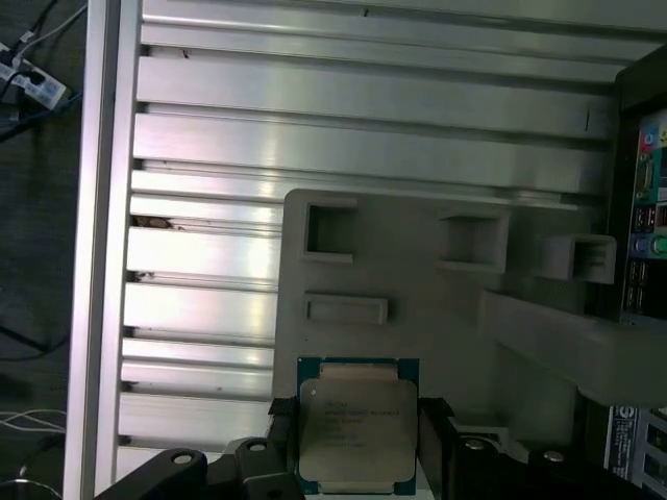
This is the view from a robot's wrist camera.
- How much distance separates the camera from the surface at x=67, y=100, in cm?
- 107.8 centimeters
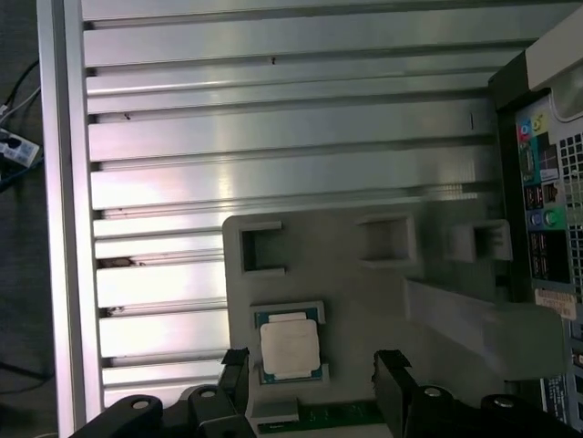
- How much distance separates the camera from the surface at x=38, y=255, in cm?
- 109.3 centimeters
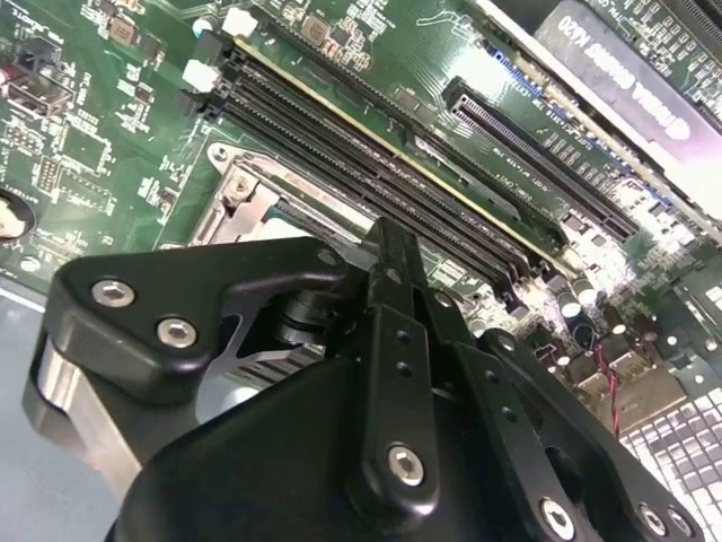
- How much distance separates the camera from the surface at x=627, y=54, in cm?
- 8.2 centimeters
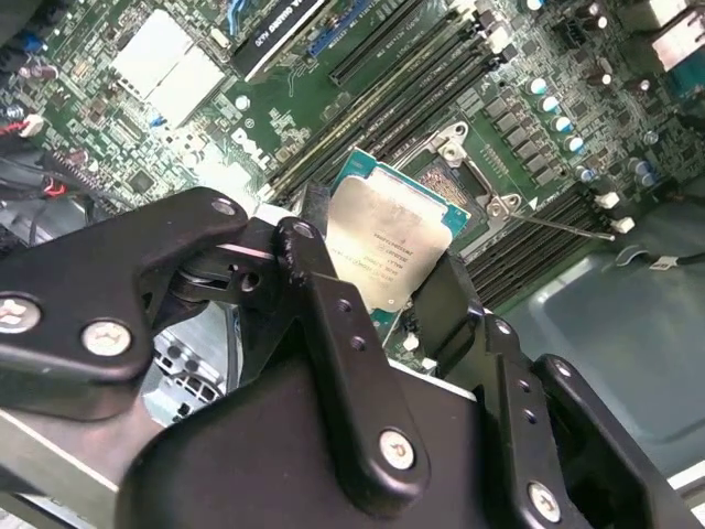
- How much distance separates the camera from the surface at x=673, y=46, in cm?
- 20.9 centimeters
